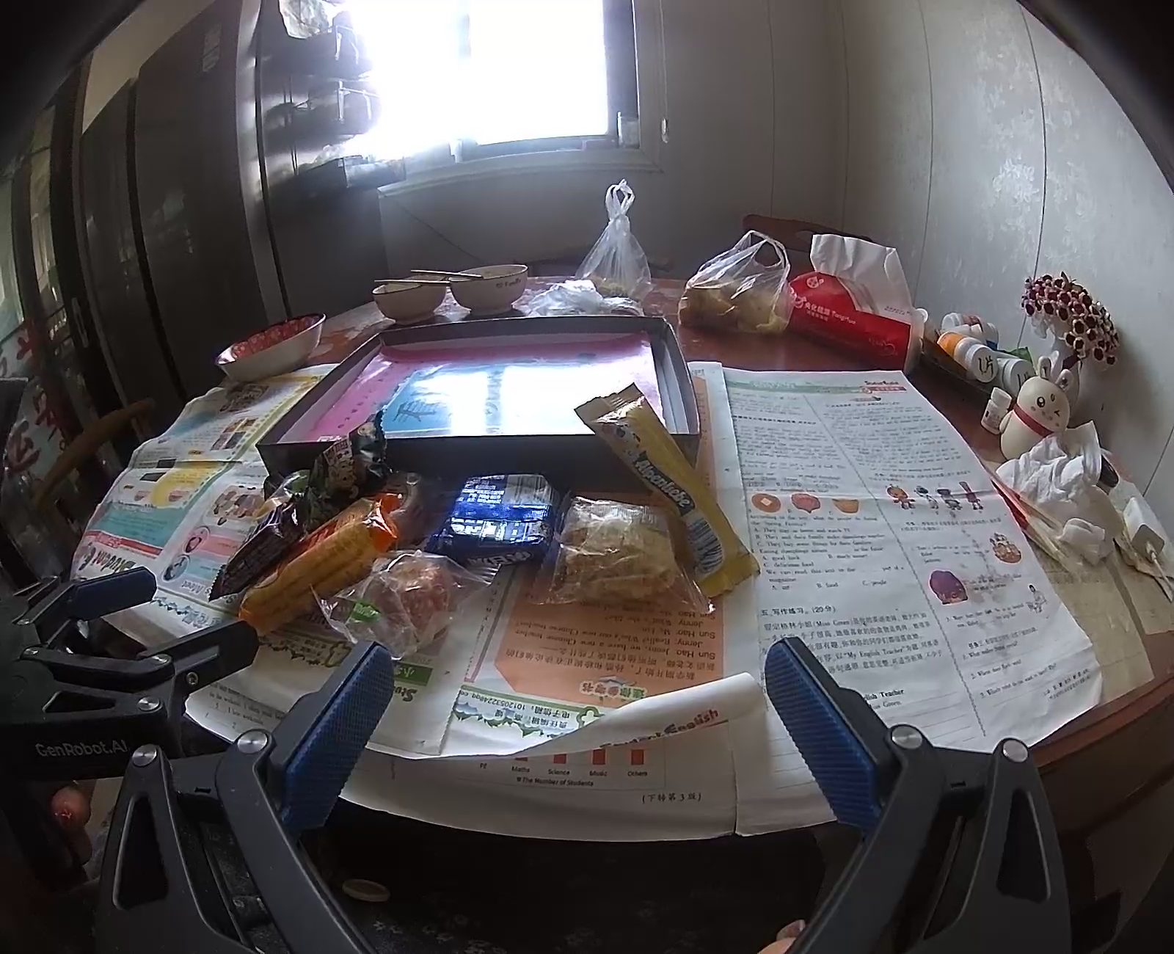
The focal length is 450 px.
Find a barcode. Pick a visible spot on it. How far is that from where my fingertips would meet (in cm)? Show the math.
Where the fingertips would meet: pixel (585, 638), depth: about 12.9 cm
Barcode: pixel (703, 541), depth: about 20.2 cm
Forward = object depth - fingertip depth = 20.2 - 12.9 = 7.3 cm
Right of the fingertips: about 5.5 cm
Down from the fingertips: about -2.4 cm
Distance = sqrt(forward^2 + right^2 + down^2) = sqrt(7.3^2 + 5.5^2 + (-2.4)^2) = 9.4 cm
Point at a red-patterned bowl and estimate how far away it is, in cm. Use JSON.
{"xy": [279, 349], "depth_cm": 43.8}
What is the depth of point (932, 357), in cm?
40.6
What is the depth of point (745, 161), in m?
0.996
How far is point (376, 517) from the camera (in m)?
0.191
